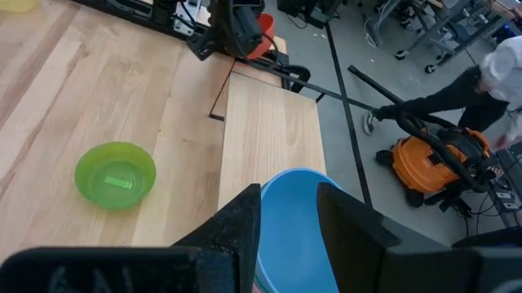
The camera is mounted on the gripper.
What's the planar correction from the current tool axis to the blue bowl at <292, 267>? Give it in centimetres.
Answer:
2.8 centimeters right and 18.9 centimeters down in the tool frame.
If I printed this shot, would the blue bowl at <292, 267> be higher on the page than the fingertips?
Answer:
No.
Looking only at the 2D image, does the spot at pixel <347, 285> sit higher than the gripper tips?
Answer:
No.
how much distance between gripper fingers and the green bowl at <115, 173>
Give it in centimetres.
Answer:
Estimated at 44.6 centimeters.
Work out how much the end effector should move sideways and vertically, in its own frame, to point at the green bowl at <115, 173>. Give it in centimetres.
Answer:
To line the gripper up with the green bowl at <115, 173> in its own frame, it should move 26.8 centimeters left and 14.8 centimeters down.
